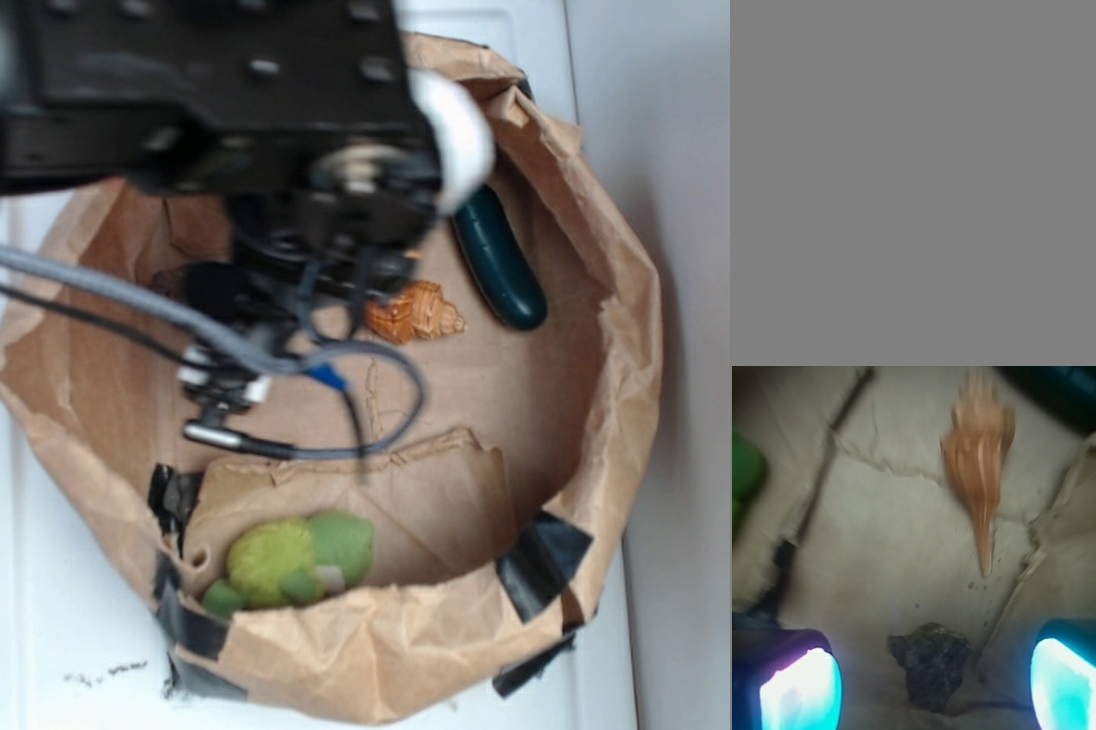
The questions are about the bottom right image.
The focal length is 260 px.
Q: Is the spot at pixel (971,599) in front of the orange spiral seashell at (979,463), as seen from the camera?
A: nope
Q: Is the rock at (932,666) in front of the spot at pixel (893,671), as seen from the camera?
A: yep
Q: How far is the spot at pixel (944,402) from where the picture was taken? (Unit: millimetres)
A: Close to 116 millimetres.
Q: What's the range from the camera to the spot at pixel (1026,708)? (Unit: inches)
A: Its depth is about 4.7 inches.
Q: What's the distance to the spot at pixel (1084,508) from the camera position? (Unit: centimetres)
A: Roughly 10.8 centimetres.
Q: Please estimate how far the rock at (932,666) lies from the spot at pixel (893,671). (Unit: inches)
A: Somewhere around 1.4 inches.
